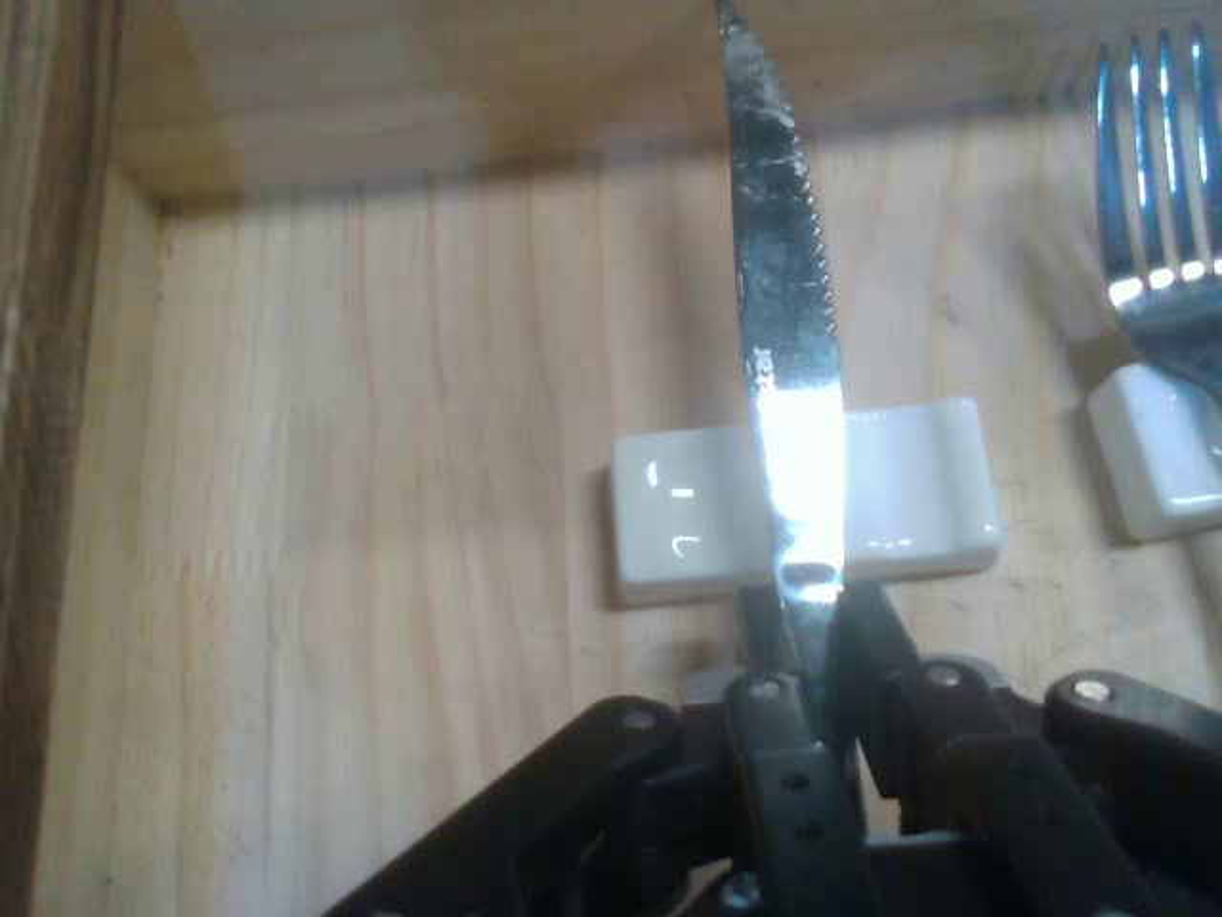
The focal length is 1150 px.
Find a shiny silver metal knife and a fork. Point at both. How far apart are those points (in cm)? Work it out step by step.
Shiny silver metal knife: at (787, 319), depth ≈ 18.2 cm
Fork: at (1169, 304), depth ≈ 21.9 cm
Offset in the image plane ≈ 7.7 cm
Depth offset = 21.9 - 18.2 = 3.7 cm
Distance = √(offset in the image plane² + depth offset²) = √(7.7² + 3.7²) = 8.5 cm
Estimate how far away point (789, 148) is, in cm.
18.8
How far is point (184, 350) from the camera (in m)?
0.273
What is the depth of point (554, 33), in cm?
23.7
